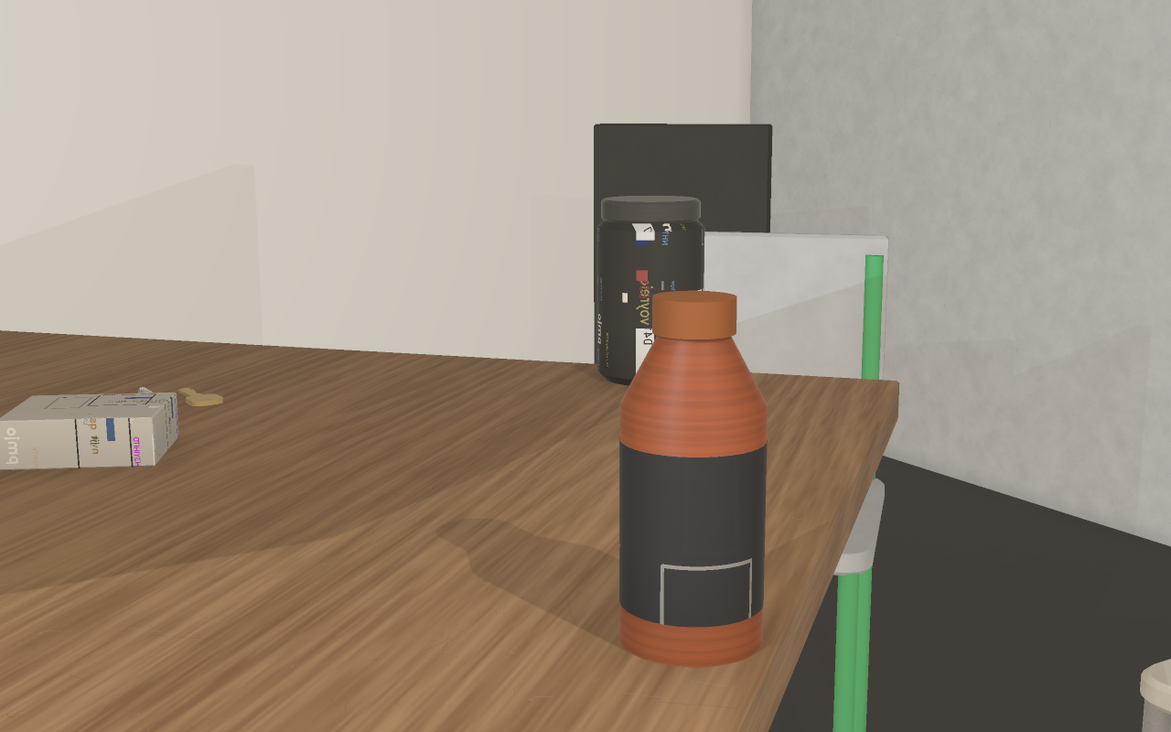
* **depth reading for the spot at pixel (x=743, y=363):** 48.4 cm
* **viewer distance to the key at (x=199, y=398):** 91.4 cm
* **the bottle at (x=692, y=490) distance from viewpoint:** 47.1 cm
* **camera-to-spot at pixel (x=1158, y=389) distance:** 327.8 cm
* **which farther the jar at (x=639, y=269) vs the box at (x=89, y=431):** the jar
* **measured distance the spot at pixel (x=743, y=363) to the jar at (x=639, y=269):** 46.2 cm
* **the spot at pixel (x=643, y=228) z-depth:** 93.7 cm
